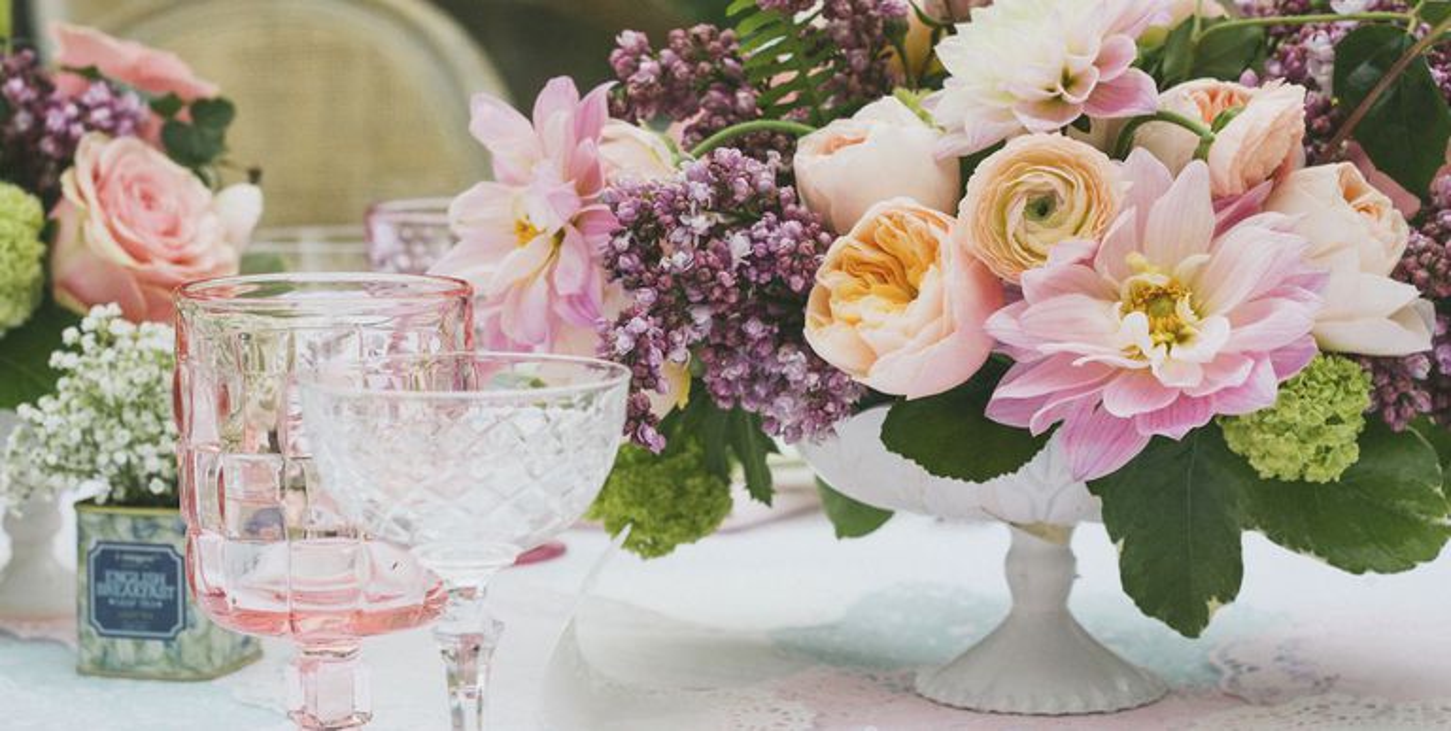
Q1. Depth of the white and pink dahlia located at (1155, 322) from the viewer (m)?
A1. 1.27

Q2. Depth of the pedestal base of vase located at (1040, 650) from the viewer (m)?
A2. 1.46

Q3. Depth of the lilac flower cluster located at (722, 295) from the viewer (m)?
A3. 1.30

